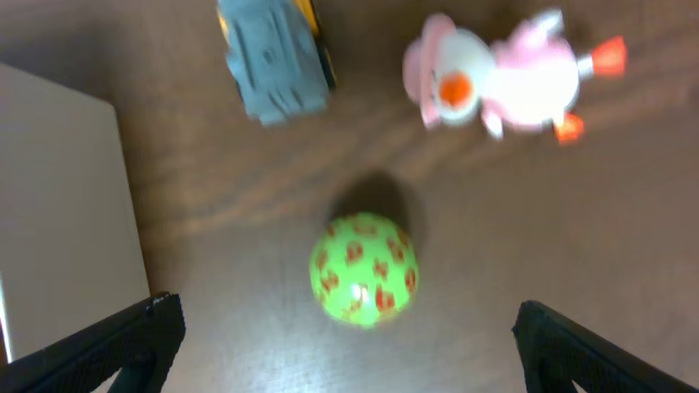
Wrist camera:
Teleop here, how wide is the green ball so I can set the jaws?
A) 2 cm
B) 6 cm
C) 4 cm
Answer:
B) 6 cm
